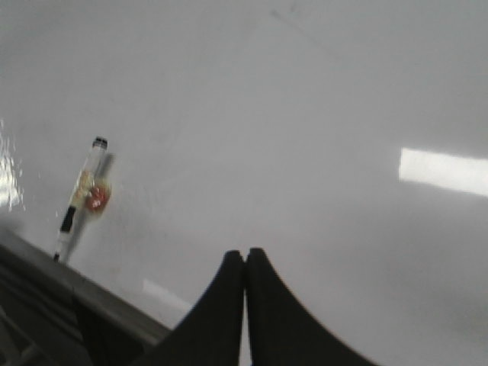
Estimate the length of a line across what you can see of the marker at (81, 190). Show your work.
True span ≈ 14.4 cm
Edges: (55, 261), (102, 137)
Apparent span = √((102 − 55)² + (261 − 137)²) = 133 px
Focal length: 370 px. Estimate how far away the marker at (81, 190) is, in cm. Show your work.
Depth = focal length × true span / apparent span = 370 × 14.4 / 133 = 40.1 cm
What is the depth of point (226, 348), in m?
0.065
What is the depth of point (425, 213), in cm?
27.0
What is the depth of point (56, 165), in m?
0.472
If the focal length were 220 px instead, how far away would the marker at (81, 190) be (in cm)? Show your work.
Depth = focal length × true span / apparent span = 220 × 14.4 / 133 = 23.8 cm
